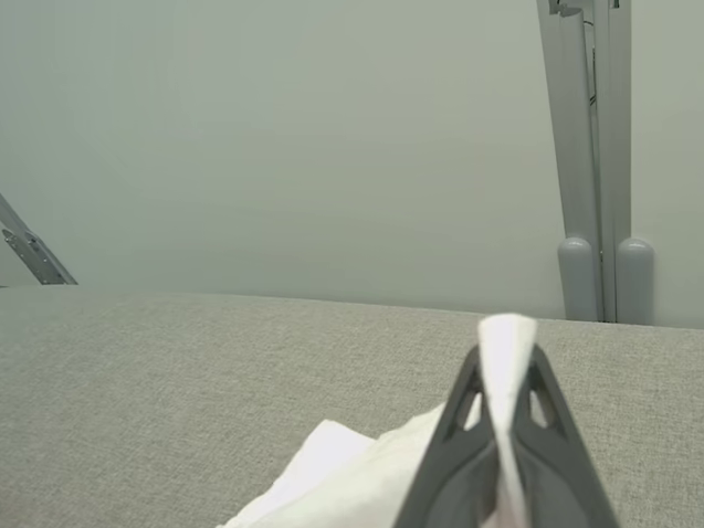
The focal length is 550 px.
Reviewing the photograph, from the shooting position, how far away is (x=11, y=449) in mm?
362

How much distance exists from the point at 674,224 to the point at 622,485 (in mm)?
375

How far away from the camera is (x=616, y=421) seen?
23.1 cm

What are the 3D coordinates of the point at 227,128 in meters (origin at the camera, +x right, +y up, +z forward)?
(-0.141, 0.158, 0.710)

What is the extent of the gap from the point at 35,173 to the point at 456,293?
695 mm

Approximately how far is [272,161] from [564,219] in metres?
0.357

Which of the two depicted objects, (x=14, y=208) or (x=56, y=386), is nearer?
(x=56, y=386)

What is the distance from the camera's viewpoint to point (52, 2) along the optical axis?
0.726m

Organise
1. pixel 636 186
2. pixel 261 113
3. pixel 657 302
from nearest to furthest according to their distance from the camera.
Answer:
pixel 636 186 → pixel 657 302 → pixel 261 113

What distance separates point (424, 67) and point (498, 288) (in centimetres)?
27.1

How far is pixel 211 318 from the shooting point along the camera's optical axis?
16.81 inches

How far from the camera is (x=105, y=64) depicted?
2.442 ft

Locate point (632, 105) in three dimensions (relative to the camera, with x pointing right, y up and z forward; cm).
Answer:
(24.2, 14.1, 44.7)

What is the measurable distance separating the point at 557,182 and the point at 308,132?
28.3cm

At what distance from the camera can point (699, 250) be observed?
0.489 meters

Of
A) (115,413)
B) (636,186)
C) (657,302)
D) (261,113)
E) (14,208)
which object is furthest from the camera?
(14,208)

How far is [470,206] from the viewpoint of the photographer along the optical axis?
1.969 feet

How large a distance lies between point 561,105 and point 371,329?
0.289m

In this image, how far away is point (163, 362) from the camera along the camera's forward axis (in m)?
0.391

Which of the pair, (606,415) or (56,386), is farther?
(56,386)

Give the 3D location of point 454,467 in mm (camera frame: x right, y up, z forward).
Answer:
(14, -28, 73)

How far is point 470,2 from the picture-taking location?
47.5cm
